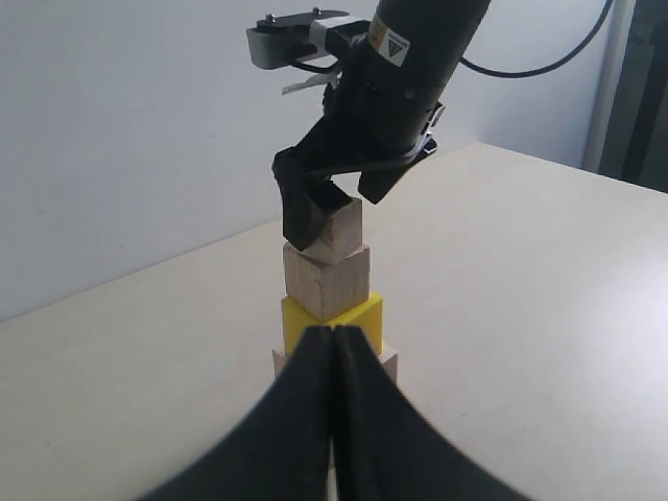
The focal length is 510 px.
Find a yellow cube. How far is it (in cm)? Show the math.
Position in the image: (365, 315)
Endpoints: (283, 324), (381, 323)
Size in the image = sqrt((381 - 283)^2 + (324 - 323)^2) = 98 px
Physical size: about 8.1 cm
Depth = focal length * physical size / size in the image = 510 * 8.1 / 98 = 42.2 cm
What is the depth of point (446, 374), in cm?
53.2
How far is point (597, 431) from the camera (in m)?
0.465
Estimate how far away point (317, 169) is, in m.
0.338
